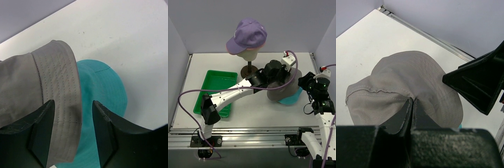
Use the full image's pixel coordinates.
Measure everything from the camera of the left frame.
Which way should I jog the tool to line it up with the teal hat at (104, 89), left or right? Right
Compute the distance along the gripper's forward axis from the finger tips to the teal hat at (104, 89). 0.070 metres
